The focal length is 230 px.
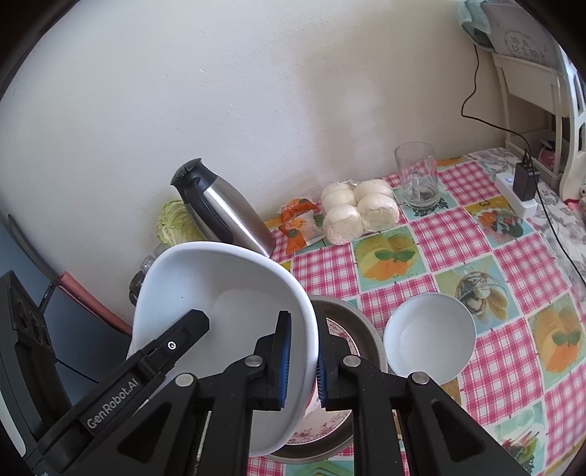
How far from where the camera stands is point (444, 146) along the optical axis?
18.10 inches

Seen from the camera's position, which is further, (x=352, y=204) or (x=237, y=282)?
(x=352, y=204)

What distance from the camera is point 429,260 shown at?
0.324 m

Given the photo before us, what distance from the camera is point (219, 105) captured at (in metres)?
0.414

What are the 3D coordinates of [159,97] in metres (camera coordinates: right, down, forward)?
(-0.340, -0.397, 0.372)

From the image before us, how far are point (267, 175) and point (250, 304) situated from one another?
488 mm

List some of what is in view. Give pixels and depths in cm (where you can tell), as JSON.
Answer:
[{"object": "small white bowl", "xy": [429, 337], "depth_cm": 23.4}, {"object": "glass mug", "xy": [417, 175]}, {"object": "pan", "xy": [366, 329], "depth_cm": 24.9}]

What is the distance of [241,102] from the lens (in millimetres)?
415

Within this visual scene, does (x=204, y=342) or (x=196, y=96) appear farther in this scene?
(x=196, y=96)

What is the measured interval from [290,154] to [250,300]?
0.473 m

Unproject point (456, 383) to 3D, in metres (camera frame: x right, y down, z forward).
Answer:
(0.200, 0.157, 0.195)

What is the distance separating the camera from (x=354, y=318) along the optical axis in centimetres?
26.8

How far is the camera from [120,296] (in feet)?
3.415

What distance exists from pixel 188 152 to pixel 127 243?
52.1 cm

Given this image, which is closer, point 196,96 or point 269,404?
point 269,404

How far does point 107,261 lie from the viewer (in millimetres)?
812

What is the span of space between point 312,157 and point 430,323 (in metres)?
0.460

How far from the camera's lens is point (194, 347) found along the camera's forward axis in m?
0.145
